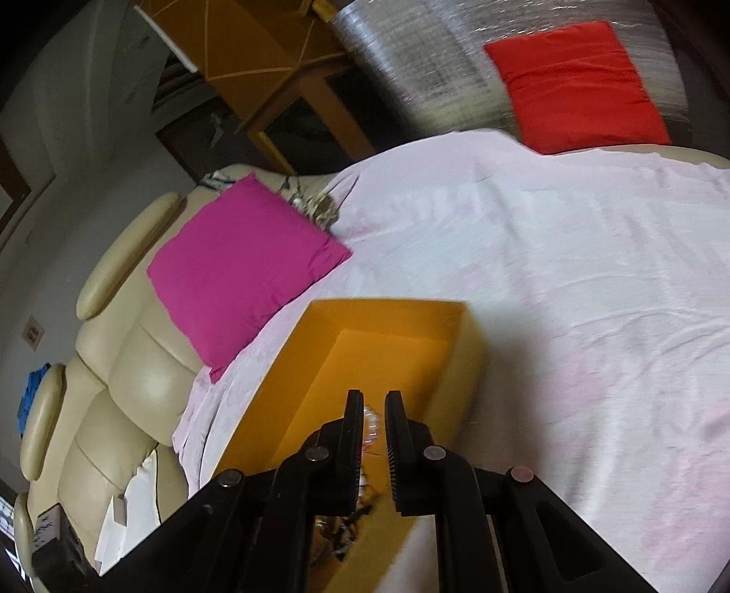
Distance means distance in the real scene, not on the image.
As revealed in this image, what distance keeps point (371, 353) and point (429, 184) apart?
34.8 centimetres

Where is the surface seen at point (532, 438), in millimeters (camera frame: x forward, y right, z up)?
(156, 117, -96)

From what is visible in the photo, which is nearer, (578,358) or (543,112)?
(578,358)

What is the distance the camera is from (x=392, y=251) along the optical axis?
464 mm

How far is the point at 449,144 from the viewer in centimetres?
50.8

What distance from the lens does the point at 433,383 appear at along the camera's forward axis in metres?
0.232

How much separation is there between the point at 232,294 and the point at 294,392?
0.294 meters

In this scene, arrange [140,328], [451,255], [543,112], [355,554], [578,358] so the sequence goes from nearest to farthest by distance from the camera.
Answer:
[355,554] < [578,358] < [451,255] < [543,112] < [140,328]

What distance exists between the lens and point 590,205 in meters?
0.264

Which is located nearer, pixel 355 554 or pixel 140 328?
pixel 355 554

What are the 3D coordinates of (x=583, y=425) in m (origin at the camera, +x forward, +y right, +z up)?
(0.136, 0.150, -0.083)

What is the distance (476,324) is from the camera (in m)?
0.198

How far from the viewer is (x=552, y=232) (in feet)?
0.903

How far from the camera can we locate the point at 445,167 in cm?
48.1

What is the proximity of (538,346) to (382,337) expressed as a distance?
0.165m

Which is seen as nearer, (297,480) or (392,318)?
(297,480)

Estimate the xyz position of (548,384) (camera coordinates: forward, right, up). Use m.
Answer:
(0.173, 0.138, -0.063)

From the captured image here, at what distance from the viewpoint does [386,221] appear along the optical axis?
1.839ft

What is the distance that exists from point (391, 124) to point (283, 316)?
78.6 centimetres

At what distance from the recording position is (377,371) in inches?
11.05

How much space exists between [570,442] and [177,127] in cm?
524.6

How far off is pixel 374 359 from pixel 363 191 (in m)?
0.429

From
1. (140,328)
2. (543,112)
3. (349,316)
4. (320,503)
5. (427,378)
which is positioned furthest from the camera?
(140,328)
